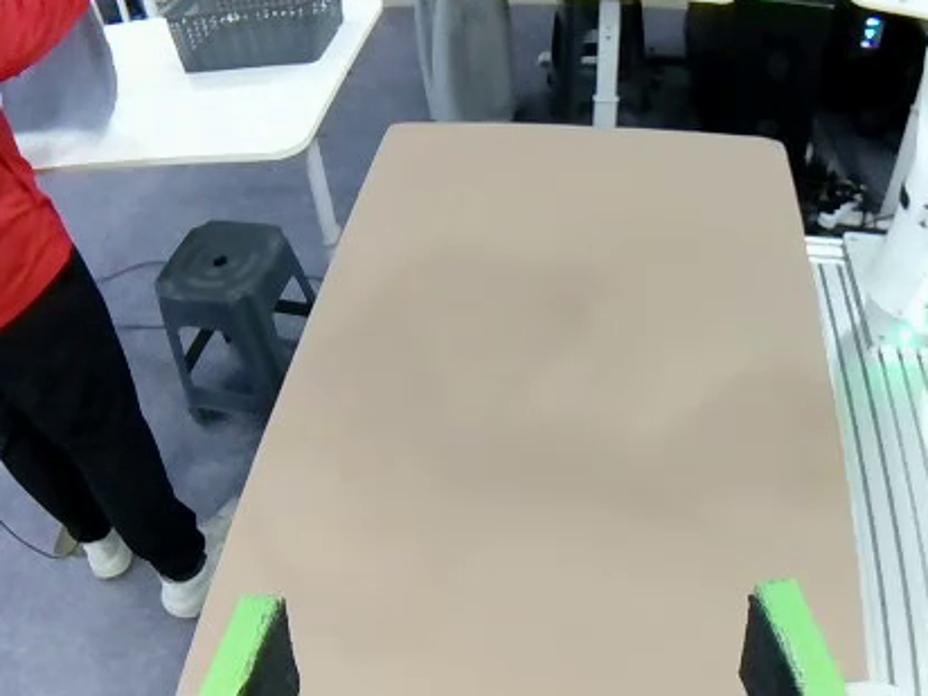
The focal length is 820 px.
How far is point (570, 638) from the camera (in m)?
0.674
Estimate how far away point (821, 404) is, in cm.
82.7
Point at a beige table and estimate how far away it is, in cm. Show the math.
Location: (543, 397)
Edges: (234, 521), (846, 502)
Span in the image = sqrt((846 - 234)**2 + (521 - 502)**2) = 612 px
True span ~ 59.7 cm
Distance = focal length * true span / span in the image = 820 * 59.7 / 612 = 80.0 cm
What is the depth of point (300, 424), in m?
0.831
